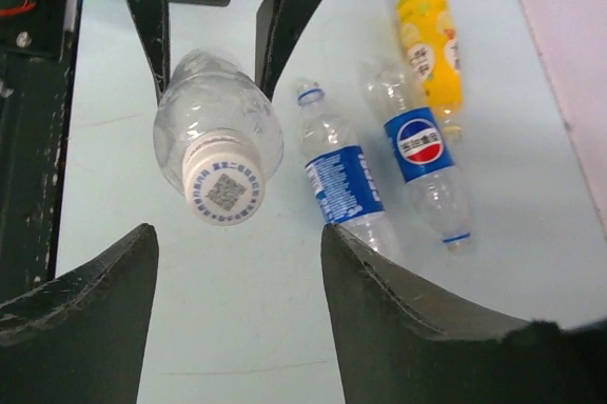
Identify the smaller object in real life: the yellow-orange bottle seen at 424,8 or the white cap seen at 221,161.
[A] the yellow-orange bottle
[B] the white cap
[B]
To bring the yellow-orange bottle seen at 424,8 over to the blue-capped Pepsi bottle seen at 392,88, does the robot need to move it down or up in the image?
[A] up
[B] down
[B]
Which side of the white cap seen at 221,161 is the blue-capped Pepsi bottle seen at 392,88 on in the image, left or right?
[A] left
[B] right
[B]
camera frame: the location of the white cap seen at 221,161 relative to the yellow-orange bottle seen at 424,8, as left/right, up/down, forward/back distances?
[A] right: 0.247 m / down: 0.216 m / back: 0.429 m
[B] left: 0.247 m / up: 0.216 m / back: 0.429 m
[C] right: 0.247 m / up: 0.216 m / back: 0.429 m
[D] left: 0.247 m / down: 0.216 m / back: 0.429 m
[D]
to bring the white cap seen at 221,161 to the blue-capped Pepsi bottle seen at 392,88, closer to camera or farther from camera?
[A] closer
[B] farther
[B]
